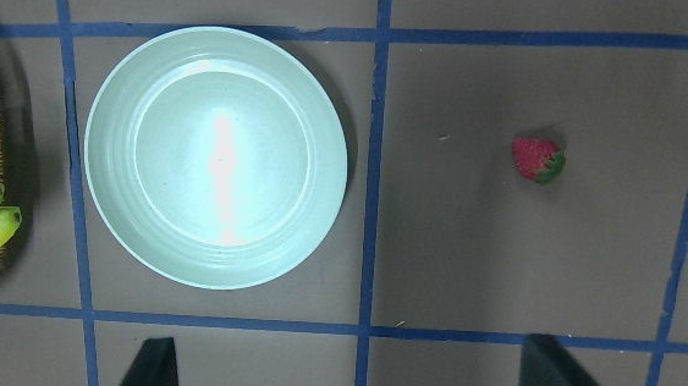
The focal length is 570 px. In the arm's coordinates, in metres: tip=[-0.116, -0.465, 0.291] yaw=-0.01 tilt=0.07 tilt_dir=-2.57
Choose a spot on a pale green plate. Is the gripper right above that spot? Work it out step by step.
Pale green plate: pixel (216, 144)
Going straight down, the gripper lands at: (353, 167)
Error right in the image: about -0.104 m
Error up in the image: about 0.019 m
Image right, in the arm's axes = (cos(yaw), sin(yaw)) = (cos(-0.01), sin(-0.01)) = (1.000, -0.010)
Image up, in the arm's axes = (-sin(yaw), cos(yaw)) = (0.010, 1.000)
Move = error right * image right + error up * image up = -0.104 * (1.000, -0.010) + 0.019 * (0.010, 1.000) = (-0.104, 0.020) m
Target = tip + move = (-0.116, -0.465) + (-0.104, 0.020) = (-0.220, -0.445) m
Distance to move = sqrt((-0.104)^2 + 0.020^2) = 0.106 m
Lined up (within 0.02 m)? 0.106 >= 0.02, so no
